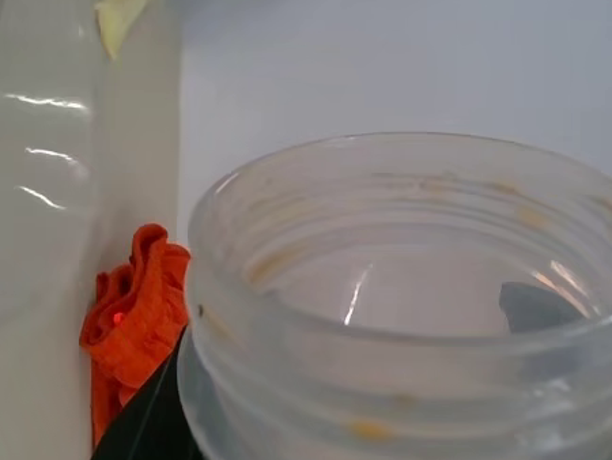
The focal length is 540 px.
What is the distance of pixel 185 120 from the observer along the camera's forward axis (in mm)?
794

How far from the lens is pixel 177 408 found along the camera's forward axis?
0.222ft

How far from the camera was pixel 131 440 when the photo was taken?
2.53 inches

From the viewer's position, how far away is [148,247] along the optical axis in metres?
0.488

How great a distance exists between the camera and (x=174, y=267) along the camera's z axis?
20.32 inches

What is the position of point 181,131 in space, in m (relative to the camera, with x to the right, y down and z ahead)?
(-0.179, -0.142, 0.788)

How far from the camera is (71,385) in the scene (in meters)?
0.386

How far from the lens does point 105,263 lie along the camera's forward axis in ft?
1.552

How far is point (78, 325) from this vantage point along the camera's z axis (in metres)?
0.405

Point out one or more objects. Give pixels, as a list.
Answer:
- clear wide-mouthed jar (429, 342)
